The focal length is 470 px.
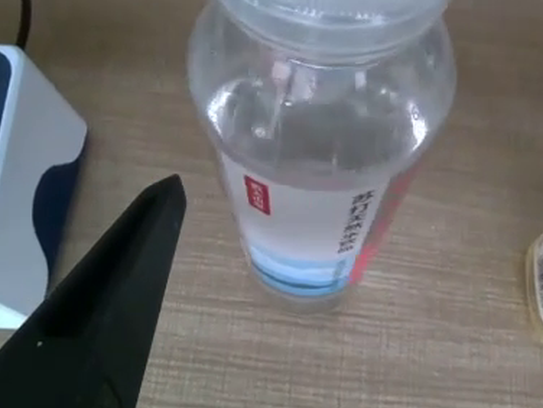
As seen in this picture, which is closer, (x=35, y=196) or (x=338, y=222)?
(x=338, y=222)

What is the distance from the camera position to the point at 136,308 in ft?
0.313

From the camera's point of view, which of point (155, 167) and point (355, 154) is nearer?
point (355, 154)

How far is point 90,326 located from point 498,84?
273 millimetres

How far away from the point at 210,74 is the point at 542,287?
0.195 metres

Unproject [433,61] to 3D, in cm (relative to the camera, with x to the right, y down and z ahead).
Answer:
(3.0, -2.6, 8.5)

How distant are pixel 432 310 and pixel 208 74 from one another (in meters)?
0.180

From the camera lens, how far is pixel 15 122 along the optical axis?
20.9 cm

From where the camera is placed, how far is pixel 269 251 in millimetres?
140

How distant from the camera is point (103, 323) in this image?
0.083 m

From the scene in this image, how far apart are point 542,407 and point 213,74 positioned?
0.215 m

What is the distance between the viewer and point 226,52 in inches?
3.37

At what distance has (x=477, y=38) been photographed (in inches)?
11.44

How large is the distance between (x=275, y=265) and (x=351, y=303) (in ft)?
0.303

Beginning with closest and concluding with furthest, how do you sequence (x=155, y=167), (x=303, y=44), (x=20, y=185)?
(x=303, y=44)
(x=20, y=185)
(x=155, y=167)

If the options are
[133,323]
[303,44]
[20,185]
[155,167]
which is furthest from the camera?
[155,167]

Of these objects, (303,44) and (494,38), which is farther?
(494,38)

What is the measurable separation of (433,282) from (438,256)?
14 mm

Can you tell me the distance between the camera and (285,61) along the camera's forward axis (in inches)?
3.04

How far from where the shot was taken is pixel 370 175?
0.306 feet

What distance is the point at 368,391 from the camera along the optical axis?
8.46 inches

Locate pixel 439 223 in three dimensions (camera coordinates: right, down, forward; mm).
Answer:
(90, 10, 244)

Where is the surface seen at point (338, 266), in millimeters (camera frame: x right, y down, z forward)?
(22, 20, 148)
